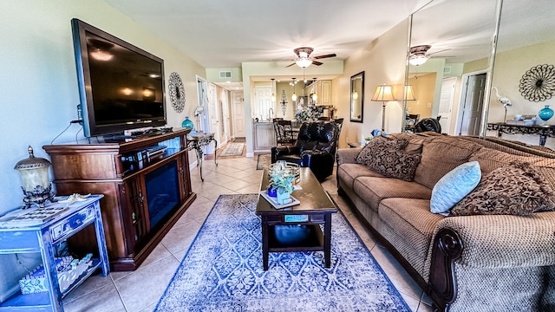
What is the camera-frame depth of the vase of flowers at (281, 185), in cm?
185.1
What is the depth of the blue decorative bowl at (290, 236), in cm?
207.8
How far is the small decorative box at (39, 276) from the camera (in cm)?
157.5
